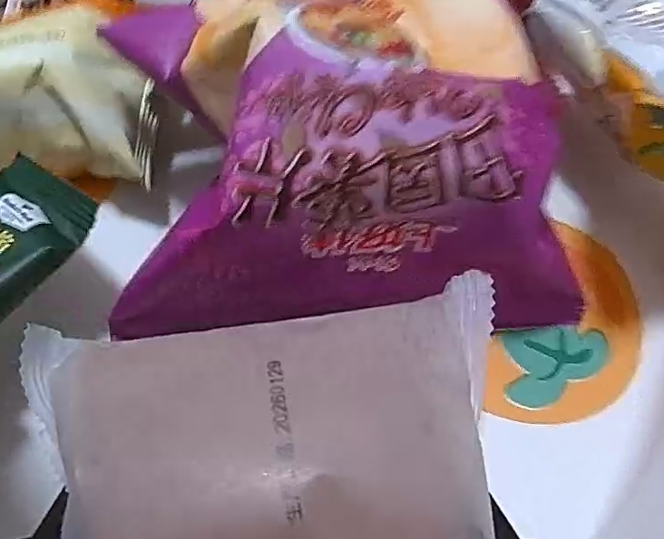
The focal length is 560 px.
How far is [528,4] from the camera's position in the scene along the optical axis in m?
0.170

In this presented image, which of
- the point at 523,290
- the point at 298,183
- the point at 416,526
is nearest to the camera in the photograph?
the point at 416,526

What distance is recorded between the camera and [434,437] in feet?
0.298

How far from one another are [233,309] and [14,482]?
77mm

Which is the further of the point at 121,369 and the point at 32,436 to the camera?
the point at 32,436

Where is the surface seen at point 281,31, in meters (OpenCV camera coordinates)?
(-0.010, -0.053, 0.116)

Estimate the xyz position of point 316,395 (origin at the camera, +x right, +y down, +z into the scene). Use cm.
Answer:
(-0.3, 2.1, 9.3)

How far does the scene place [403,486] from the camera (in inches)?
3.41

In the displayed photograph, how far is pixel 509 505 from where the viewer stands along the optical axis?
13.2 centimetres

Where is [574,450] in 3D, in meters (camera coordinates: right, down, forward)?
(0.071, 0.049, 0.144)

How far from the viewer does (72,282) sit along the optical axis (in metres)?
0.164

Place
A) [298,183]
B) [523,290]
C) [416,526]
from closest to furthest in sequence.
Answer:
1. [416,526]
2. [298,183]
3. [523,290]

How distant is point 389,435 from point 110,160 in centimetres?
12.7

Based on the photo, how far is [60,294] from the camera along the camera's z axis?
0.528 ft

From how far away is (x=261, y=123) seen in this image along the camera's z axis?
111mm

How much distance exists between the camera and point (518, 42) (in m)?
0.138

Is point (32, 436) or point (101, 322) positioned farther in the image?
point (101, 322)

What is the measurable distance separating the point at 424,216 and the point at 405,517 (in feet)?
0.209

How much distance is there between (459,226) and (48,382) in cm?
9.2

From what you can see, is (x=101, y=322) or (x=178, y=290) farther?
(x=101, y=322)

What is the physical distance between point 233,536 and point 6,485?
83 millimetres

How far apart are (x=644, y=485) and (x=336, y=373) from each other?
9.6 centimetres

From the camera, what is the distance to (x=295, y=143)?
11.2 cm
